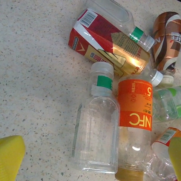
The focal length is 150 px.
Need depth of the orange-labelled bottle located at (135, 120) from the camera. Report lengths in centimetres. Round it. 21
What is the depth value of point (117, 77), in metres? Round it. 0.28
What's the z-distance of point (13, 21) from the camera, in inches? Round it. 11
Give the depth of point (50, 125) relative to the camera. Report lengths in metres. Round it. 0.23
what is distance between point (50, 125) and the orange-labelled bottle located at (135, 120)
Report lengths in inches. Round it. 5
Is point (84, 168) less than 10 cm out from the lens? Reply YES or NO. NO
